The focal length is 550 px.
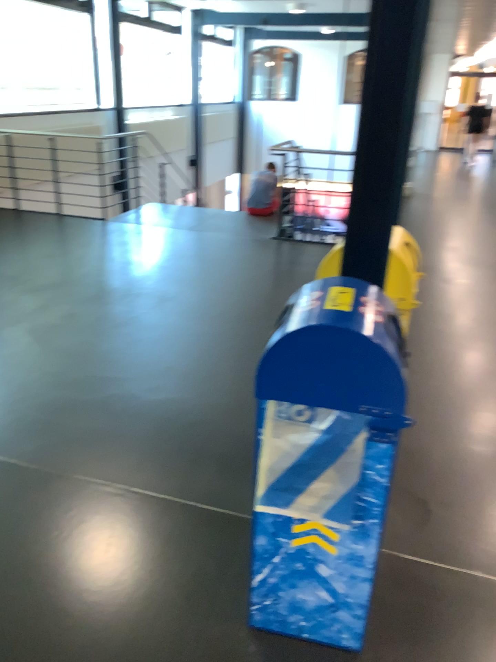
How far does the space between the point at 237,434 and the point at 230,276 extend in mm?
2355

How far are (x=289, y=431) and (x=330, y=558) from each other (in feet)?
1.42

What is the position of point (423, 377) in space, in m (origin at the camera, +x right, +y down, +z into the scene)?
(1.07, 0.33, 3.32)

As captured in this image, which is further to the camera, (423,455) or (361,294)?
(423,455)

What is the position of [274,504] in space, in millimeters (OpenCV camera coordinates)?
(75, 506, 1532)

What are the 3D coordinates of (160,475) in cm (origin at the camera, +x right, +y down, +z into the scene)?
(-38, 67, 240)

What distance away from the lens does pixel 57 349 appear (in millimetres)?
3498

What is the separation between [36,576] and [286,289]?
2.97 metres

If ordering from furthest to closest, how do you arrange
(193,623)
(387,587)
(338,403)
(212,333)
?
(212,333), (387,587), (193,623), (338,403)

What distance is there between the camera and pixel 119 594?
183 cm

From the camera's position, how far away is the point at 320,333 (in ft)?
4.31

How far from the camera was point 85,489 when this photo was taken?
2309 millimetres

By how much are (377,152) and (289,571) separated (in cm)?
130

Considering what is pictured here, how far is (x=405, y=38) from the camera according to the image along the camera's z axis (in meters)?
1.56

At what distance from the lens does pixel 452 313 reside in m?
4.30

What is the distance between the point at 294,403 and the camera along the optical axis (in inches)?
54.5

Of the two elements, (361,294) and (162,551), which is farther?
(162,551)

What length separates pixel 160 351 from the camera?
11.5 ft

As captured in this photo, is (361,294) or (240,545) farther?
(240,545)

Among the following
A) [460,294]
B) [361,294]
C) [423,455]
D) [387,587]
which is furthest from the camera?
[460,294]

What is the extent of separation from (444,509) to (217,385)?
1.39 meters

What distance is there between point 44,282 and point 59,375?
1.76 meters

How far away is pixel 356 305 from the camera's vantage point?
1.42 meters
